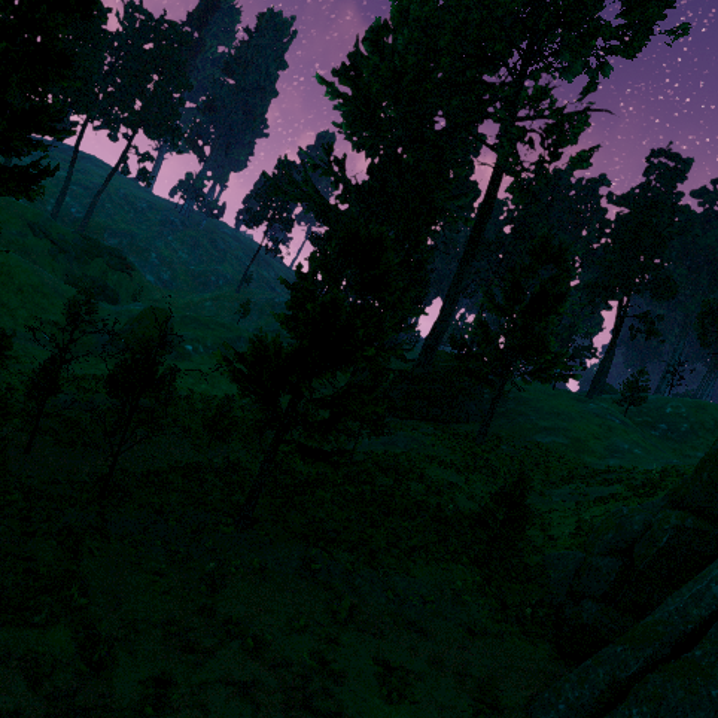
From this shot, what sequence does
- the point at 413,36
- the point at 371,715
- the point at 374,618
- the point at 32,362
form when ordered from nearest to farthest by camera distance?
the point at 371,715, the point at 374,618, the point at 32,362, the point at 413,36

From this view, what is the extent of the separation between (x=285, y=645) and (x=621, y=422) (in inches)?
1721

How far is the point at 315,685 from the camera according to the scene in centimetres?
1051

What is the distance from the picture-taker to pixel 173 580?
13.5m

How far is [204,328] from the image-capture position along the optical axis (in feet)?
172

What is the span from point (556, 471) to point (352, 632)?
25.8 m

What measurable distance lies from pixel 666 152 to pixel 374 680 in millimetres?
80445

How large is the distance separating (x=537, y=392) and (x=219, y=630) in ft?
154

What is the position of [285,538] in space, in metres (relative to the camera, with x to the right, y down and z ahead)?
(-2.57, 6.06, 16.14)

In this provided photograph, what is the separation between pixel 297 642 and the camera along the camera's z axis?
11.6 metres

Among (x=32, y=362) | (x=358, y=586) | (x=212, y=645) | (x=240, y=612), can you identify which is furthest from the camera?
(x=32, y=362)

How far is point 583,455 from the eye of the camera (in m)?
38.4

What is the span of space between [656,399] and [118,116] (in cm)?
8716

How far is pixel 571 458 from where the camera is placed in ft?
123

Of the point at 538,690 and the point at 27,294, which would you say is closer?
the point at 538,690

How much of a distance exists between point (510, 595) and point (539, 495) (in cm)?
1444

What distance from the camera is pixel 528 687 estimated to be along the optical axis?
507 inches

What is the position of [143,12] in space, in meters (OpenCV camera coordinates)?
(-33.08, -53.04, 68.91)

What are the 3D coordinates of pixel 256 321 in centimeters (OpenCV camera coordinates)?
(-1641, -609, 7408)

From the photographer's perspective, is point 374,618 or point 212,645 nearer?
point 212,645

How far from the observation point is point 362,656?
11.7 metres

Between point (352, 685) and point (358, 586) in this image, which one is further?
point (358, 586)

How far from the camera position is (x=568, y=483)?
1265 inches
